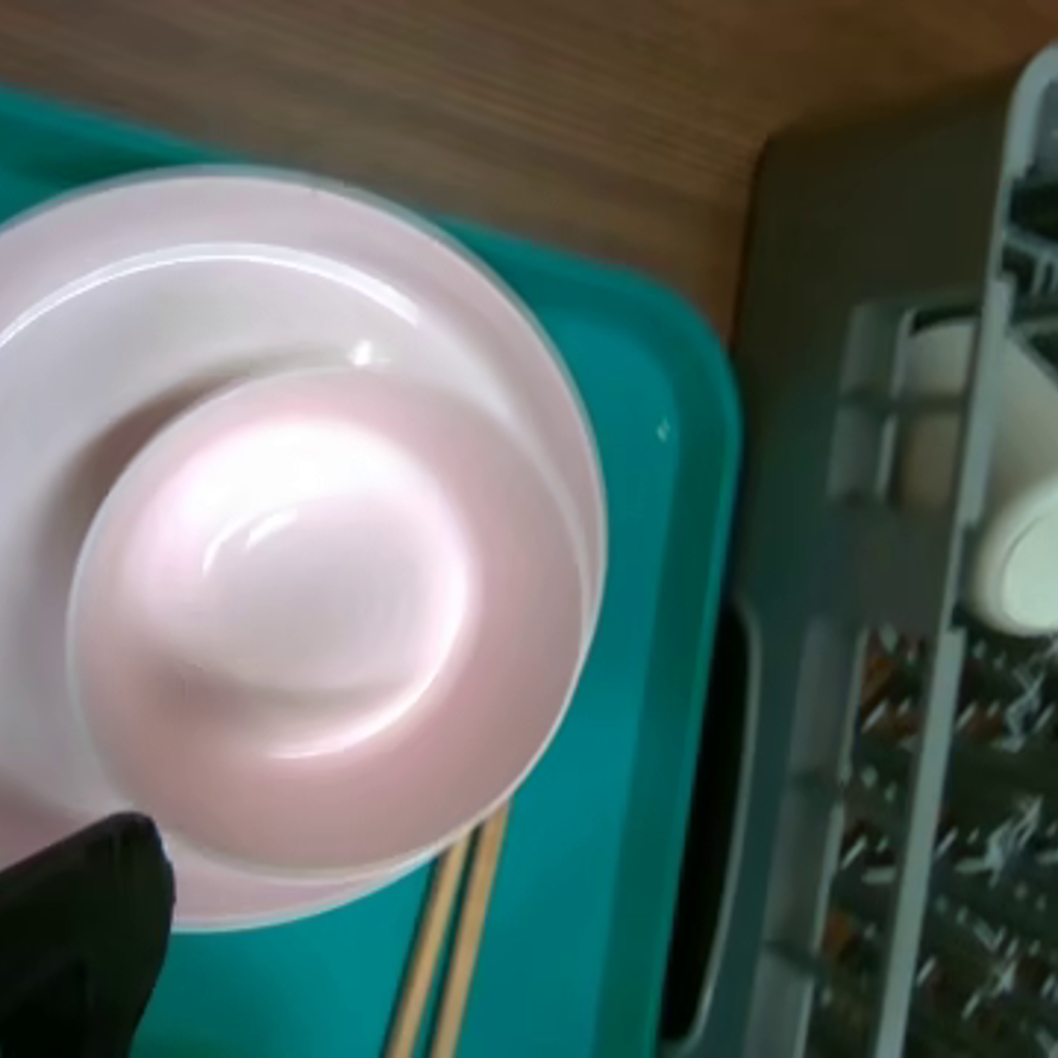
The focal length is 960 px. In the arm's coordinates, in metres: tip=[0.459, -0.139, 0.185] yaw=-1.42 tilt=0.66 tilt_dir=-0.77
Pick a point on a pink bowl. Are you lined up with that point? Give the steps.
Pink bowl: at (336, 601)
Where the gripper would land, going straight down: (262, 611)
Error right in the image ≈ 0.019 m
Error up in the image ≈ 0.001 m
Image right, in the arm's axes = (cos(yaw), sin(yaw)) = (cos(-1.42), sin(-1.42)) = (0.150, -0.989)
Image up, in the arm's axes = (-sin(yaw), cos(yaw)) = (0.989, 0.150)
Move = error right · image right + error up · image up = 0.019 · (0.150, -0.989) + 0.001 · (0.989, 0.150) = (0.004, -0.019) m
New position = tip + move = (0.459, -0.139) + (0.004, -0.019) = (0.463, -0.158) m
Distance to move = √(0.004² + (-0.019)²) = 0.019 m
Lined up (within 0.02 m)? 0.019 < 0.02, so yes
